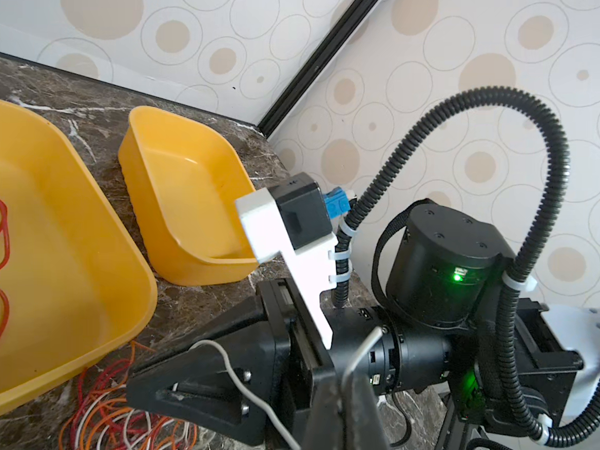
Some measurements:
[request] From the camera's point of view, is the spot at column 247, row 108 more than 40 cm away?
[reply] yep
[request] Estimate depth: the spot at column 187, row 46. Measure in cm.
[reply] 64 cm
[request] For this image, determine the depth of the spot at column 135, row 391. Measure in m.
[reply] 0.21 m
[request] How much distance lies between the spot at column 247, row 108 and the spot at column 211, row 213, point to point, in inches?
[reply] 16 in
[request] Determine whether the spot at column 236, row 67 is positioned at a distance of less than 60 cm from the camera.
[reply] nope
